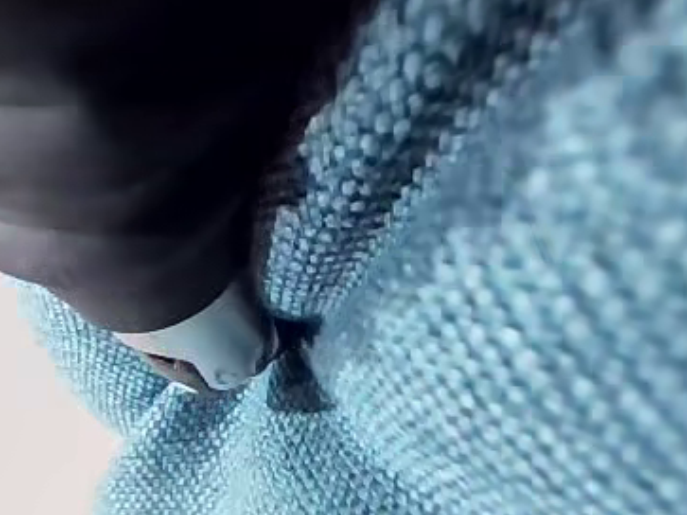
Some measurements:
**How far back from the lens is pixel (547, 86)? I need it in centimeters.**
4.3 centimeters.

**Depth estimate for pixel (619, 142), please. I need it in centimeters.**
About 4.1 centimeters.

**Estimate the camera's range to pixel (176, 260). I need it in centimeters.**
That's 6.0 centimeters.

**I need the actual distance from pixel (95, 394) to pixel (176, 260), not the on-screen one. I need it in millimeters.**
They're about 66 millimeters apart.

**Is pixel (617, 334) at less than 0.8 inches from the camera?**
No

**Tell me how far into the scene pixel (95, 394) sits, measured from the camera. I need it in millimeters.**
Close to 111 millimeters.

